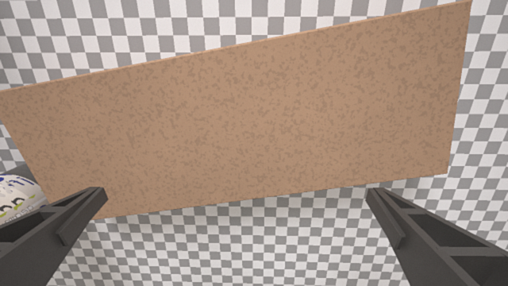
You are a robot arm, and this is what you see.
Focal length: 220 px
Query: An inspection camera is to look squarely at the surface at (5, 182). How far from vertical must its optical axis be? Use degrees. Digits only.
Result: 90
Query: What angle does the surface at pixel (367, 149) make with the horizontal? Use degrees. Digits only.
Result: 0
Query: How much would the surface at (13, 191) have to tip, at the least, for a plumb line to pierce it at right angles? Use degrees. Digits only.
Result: 90
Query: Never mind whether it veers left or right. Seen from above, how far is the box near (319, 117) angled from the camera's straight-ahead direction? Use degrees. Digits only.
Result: 76
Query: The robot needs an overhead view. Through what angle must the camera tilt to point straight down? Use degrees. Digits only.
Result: 21
